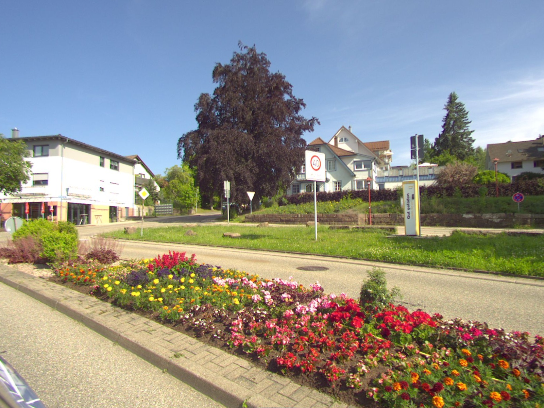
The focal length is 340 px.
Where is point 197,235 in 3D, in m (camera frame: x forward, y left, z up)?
(16.23, 3.55, -1.46)

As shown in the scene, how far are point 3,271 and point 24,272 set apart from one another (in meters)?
0.51

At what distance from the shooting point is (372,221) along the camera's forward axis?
1038 inches

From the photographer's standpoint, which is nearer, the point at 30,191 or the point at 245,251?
the point at 245,251

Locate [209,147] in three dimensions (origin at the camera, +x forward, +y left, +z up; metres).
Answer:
(30.78, 5.64, 5.03)

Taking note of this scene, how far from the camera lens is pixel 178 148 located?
34.3 metres

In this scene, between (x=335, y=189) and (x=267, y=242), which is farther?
(x=335, y=189)

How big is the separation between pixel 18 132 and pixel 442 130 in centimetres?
7741

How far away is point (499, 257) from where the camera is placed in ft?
27.0

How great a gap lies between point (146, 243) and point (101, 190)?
29.9m

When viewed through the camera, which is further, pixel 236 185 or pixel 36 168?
pixel 36 168

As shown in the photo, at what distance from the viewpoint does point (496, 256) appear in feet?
27.0

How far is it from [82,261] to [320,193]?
124ft

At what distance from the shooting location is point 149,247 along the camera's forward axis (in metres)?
14.7

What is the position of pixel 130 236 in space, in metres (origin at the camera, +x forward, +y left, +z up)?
(18.06, 7.51, -1.65)

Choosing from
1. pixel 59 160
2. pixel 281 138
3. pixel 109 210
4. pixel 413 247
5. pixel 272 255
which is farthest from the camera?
pixel 109 210

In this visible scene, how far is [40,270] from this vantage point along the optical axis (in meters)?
7.60

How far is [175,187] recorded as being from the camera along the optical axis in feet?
176

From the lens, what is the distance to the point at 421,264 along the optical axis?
8.40m

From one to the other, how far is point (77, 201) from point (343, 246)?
34933mm

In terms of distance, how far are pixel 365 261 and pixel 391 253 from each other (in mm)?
777

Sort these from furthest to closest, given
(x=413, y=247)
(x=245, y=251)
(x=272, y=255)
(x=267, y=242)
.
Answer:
(x=267, y=242), (x=245, y=251), (x=272, y=255), (x=413, y=247)

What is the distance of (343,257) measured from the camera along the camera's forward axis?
990cm
